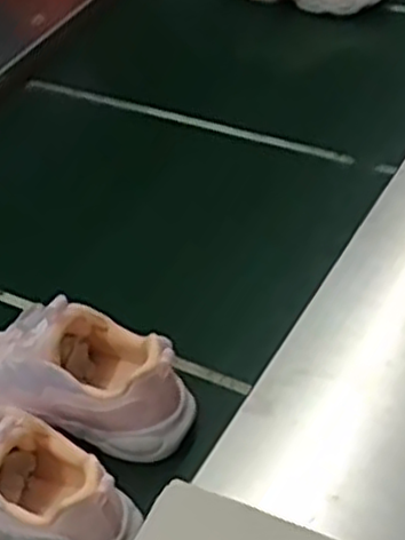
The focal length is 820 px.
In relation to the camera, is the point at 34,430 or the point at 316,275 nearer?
the point at 34,430

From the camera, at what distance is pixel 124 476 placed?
2.021ft

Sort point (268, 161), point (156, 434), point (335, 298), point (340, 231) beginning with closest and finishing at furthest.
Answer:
point (156, 434) < point (335, 298) < point (340, 231) < point (268, 161)

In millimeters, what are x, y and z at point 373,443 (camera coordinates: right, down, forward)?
(121, 122, 571)

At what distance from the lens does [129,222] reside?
43.34 inches

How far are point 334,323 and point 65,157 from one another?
550mm

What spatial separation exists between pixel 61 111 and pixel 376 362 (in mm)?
597

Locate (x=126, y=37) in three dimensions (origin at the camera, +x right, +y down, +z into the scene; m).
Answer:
(-0.106, -0.321, 1.197)

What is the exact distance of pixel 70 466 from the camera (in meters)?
0.554

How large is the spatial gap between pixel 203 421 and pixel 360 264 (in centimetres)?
19.4

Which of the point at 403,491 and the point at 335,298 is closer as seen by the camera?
the point at 403,491

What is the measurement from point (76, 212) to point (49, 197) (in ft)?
0.138

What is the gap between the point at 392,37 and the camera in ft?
3.339

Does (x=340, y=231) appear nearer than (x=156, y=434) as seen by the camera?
No

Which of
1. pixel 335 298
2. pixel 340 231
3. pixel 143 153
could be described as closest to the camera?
pixel 335 298

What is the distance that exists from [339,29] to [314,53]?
0.132 ft

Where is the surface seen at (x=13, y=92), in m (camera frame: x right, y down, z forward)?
(-0.242, -0.224, 1.085)

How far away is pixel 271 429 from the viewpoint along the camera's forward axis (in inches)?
23.35

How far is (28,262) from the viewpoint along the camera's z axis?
3.954 ft

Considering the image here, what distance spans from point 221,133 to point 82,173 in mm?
240

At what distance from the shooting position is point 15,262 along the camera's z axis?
1213 mm

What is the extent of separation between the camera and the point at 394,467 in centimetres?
55.6

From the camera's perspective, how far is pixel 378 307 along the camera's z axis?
671 mm
